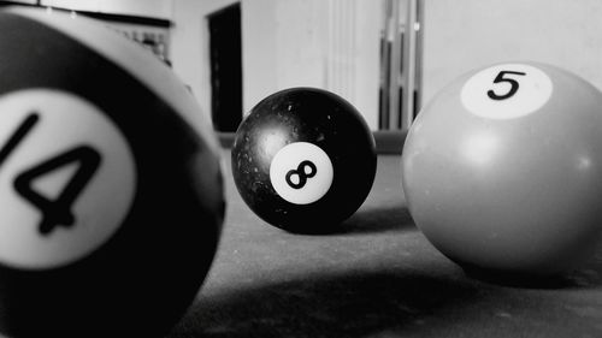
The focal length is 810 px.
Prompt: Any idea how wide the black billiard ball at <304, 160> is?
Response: 5.3 cm

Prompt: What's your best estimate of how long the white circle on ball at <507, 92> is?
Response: 2.7 cm

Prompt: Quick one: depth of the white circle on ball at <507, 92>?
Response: 23.3 cm

